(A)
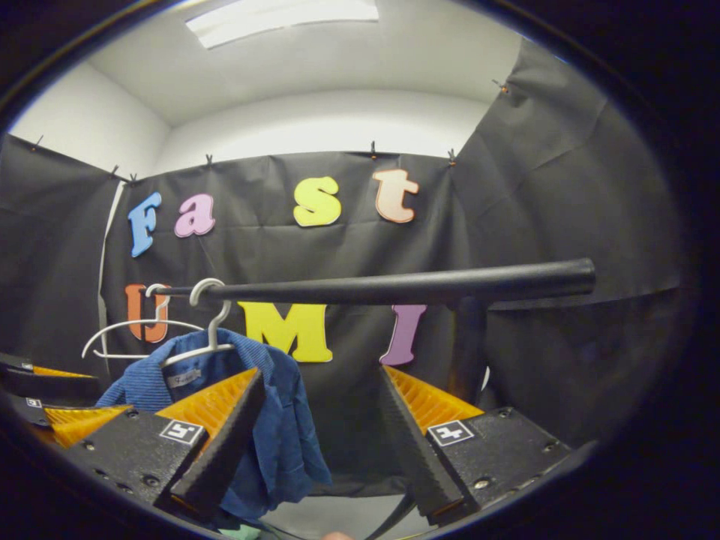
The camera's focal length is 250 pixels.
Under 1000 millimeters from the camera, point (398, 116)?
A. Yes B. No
B.
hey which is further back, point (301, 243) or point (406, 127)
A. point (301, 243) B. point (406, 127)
B.
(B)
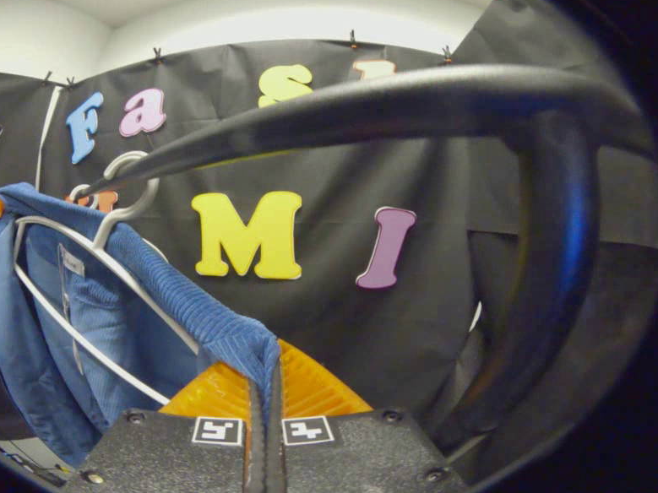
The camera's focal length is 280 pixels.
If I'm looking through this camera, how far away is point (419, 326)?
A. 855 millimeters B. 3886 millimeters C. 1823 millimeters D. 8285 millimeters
A.
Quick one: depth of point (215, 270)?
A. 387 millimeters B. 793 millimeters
B.
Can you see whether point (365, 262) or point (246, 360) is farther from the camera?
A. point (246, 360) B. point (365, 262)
B.
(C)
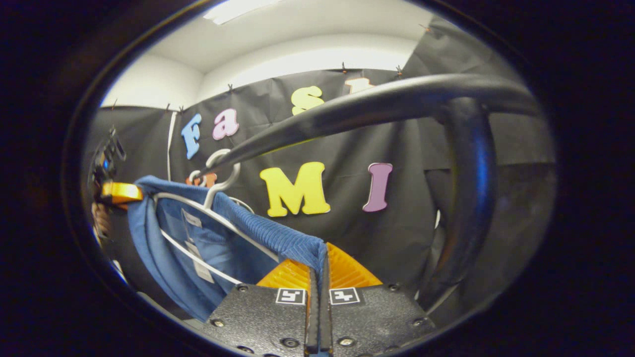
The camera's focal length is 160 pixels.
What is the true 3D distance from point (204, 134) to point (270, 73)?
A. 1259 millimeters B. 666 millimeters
B.
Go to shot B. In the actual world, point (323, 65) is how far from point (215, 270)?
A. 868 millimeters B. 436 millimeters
A.
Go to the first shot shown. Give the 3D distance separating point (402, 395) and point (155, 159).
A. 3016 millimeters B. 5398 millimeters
A.
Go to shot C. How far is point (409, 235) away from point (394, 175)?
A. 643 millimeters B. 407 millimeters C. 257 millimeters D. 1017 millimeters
B.
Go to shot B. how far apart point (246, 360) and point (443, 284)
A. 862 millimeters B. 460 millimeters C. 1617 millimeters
A.
